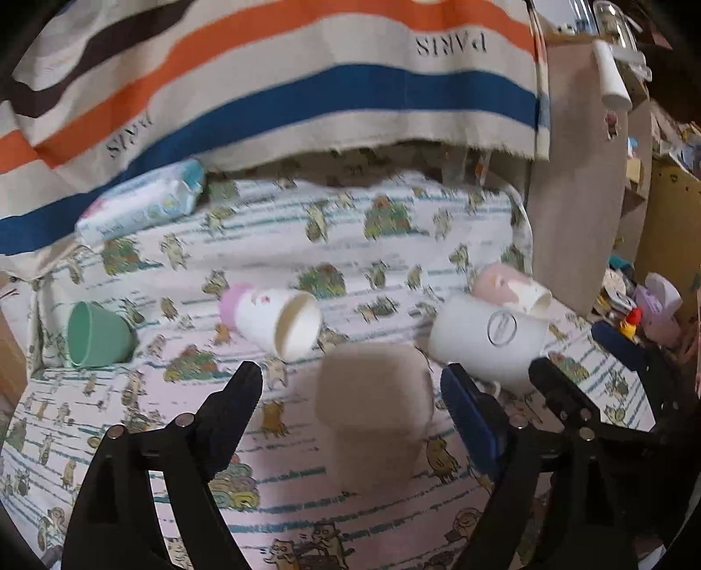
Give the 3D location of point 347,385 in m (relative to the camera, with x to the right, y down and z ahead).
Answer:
(-0.001, 0.049, 0.138)

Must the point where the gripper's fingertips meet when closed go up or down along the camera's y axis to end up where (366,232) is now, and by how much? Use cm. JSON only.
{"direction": "up", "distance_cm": 11.9}

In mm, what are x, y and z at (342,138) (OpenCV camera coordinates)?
(-8, -184, 285)

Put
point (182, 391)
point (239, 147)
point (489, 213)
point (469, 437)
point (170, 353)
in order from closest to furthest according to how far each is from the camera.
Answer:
point (469, 437) → point (182, 391) → point (170, 353) → point (239, 147) → point (489, 213)

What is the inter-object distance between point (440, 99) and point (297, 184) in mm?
266

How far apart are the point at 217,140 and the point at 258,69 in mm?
120

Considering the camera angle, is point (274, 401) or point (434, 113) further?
point (434, 113)

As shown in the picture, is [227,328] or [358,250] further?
[358,250]

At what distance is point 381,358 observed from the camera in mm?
153

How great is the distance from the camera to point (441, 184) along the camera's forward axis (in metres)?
0.42

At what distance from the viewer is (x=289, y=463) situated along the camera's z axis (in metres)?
0.19

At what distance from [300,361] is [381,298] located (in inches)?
6.61

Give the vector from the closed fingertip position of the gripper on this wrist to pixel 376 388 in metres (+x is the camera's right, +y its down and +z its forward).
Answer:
(0.015, 0.015, 0.005)

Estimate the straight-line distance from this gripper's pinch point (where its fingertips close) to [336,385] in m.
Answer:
0.02

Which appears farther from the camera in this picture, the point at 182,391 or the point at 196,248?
the point at 196,248

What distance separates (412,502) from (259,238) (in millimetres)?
334

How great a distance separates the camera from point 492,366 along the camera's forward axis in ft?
0.72

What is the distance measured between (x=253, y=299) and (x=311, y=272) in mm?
126

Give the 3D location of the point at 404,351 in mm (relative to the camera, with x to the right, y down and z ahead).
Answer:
(33, 35, 157)

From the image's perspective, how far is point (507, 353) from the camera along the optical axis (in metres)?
0.21

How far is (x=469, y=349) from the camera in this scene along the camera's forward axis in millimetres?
233

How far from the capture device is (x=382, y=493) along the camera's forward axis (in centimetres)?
16.6

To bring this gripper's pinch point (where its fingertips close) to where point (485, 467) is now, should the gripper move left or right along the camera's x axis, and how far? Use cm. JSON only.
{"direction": "right", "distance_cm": 4.2}

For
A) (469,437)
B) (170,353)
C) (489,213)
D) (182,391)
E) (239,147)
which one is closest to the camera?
(469,437)

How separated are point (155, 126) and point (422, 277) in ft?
1.67

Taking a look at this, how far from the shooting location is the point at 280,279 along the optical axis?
0.38m

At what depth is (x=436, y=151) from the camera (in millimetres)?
497
